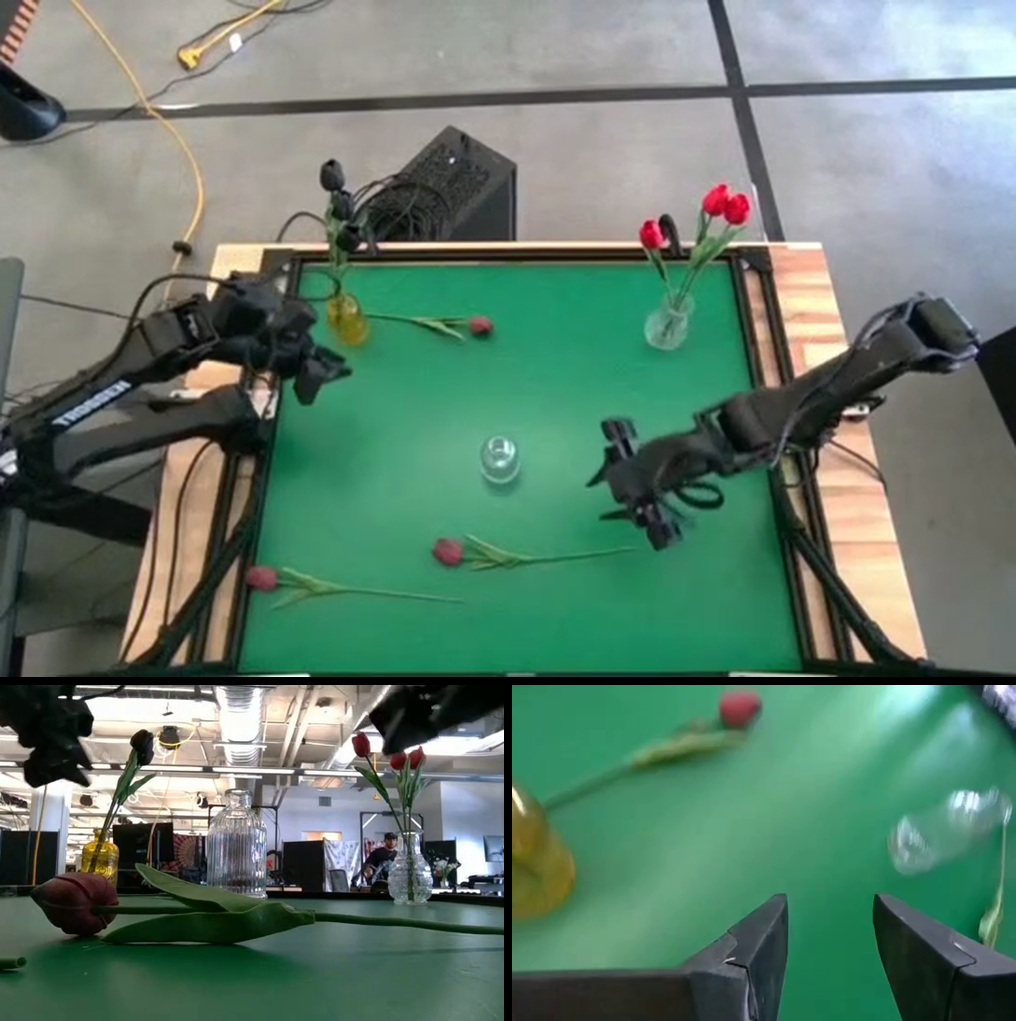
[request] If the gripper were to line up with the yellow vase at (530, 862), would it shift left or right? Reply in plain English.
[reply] The yellow vase at (530, 862) is positioned to the gripper's left.
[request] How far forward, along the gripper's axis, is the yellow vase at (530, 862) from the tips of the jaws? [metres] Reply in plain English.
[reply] The approach-axis offset between the TCP and the yellow vase at (530, 862) is 0.066 metres.
